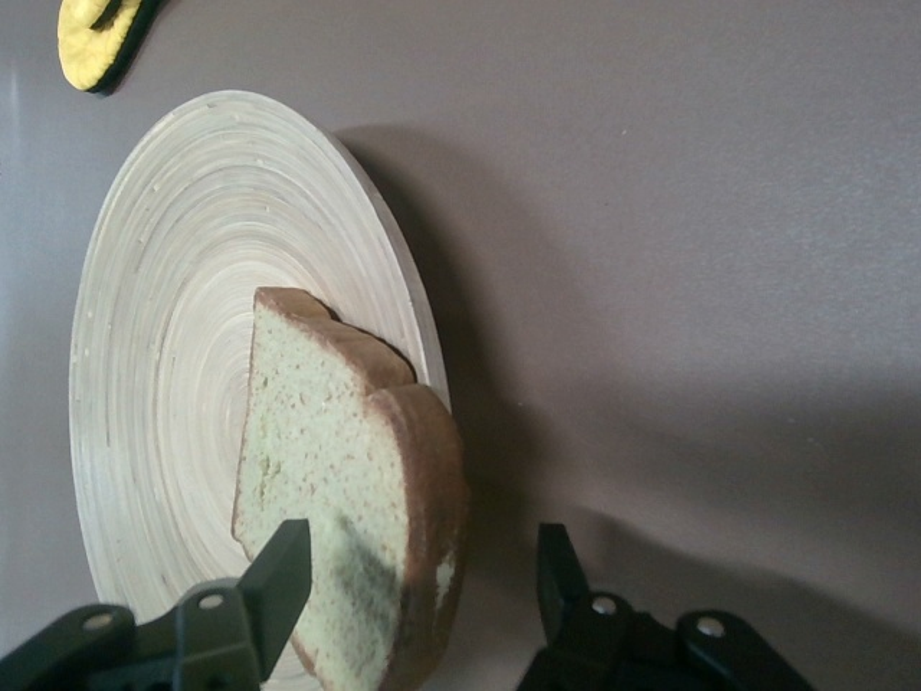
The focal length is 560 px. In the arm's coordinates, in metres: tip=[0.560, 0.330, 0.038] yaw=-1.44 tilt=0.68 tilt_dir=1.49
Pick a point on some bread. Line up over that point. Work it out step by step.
Bread: at (350, 445)
Going straight down, the gripper lands at: (427, 550)
Offset right in the image ≈ -0.018 m
Offset up in the image ≈ 0.031 m
Image right, in the arm's axes = (cos(yaw), sin(yaw)) = (cos(-1.44), sin(-1.44)) = (0.130, -0.991)
Image up, in the arm's axes = (-sin(yaw), cos(yaw)) = (0.991, 0.130)
Move = offset right · image right + offset up · image up = -0.018 · (0.130, -0.991) + 0.031 · (0.991, 0.130) = (0.028, 0.022) m
New position = tip + move = (0.560, 0.330) + (0.028, 0.022) = (0.588, 0.352) m
Length of the move = √(0.028² + 0.022²) = 0.036 m
Lined up already (within 0.02 m)? 0.036 ≥ 0.02, so no
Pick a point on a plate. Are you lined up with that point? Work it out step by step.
Plate: at (235, 197)
Going straight down, the gripper lands at: (427, 550)
Offset right in the image ≈ -0.131 m
Offset up in the image ≈ 0.131 m
Image right, in the arm's axes = (cos(yaw), sin(yaw)) = (cos(-1.44), sin(-1.44)) = (0.130, -0.991)
Image up, in the arm's axes = (-sin(yaw), cos(yaw)) = (0.991, 0.130)
Move = offset right · image right + offset up · image up = -0.131 · (0.130, -0.991) + 0.131 · (0.991, 0.130) = (0.113, 0.147) m
New position = tip + move = (0.560, 0.330) + (0.113, 0.147) = (0.673, 0.477) m
Length of the move = √(0.113² + 0.147²) = 0.185 m
Lined up (within 0.02 m)? 0.185 ≥ 0.02, so no
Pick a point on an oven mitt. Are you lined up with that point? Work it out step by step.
Oven mitt: at (101, 32)
Going straight down, the gripper lands at: (427, 550)
Offset right in the image ≈ -0.327 m
Offset up in the image ≈ 0.288 m
Image right, in the arm's axes = (cos(yaw), sin(yaw)) = (cos(-1.44), sin(-1.44)) = (0.130, -0.991)
Image up, in the arm's axes = (-sin(yaw), cos(yaw)) = (0.991, 0.130)
Move = offset right · image right + offset up · image up = -0.327 · (0.130, -0.991) + 0.288 · (0.991, 0.130) = (0.243, 0.361) m
New position = tip + move = (0.560, 0.330) + (0.243, 0.361) = (0.803, 0.691) m
Length of the move = √(0.243² + 0.361²) = 0.435 m
Lined up (within 0.02 m)? 0.435 ≥ 0.02, so no
